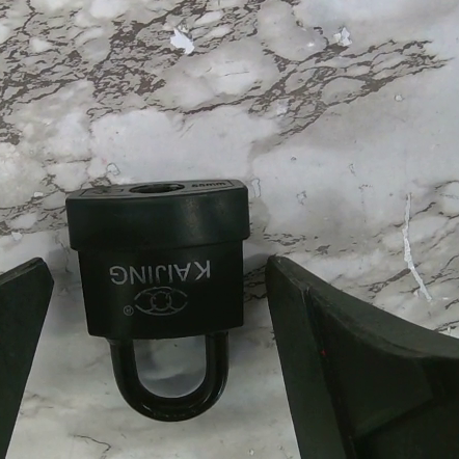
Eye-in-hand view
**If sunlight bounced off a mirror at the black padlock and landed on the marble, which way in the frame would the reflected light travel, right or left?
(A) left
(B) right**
B

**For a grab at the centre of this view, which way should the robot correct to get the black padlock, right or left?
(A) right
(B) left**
B

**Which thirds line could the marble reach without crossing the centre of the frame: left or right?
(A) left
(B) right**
B

